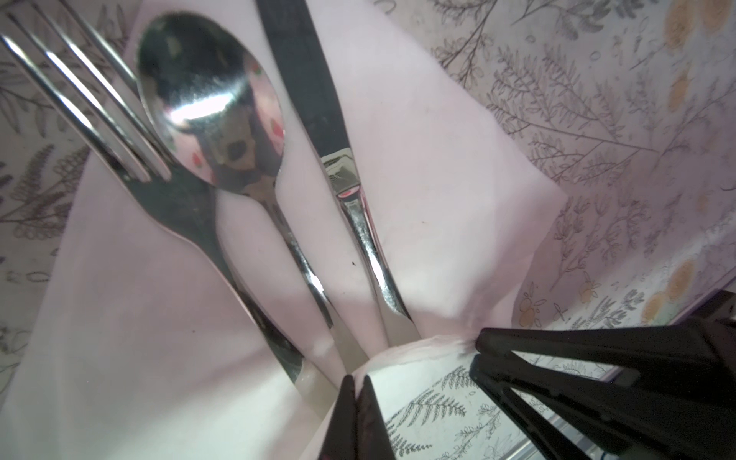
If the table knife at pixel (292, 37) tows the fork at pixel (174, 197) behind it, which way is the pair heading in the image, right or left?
right

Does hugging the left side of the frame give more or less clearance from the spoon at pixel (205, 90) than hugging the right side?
less

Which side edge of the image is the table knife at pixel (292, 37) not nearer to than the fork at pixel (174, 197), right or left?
left

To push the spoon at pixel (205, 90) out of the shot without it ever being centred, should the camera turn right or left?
right

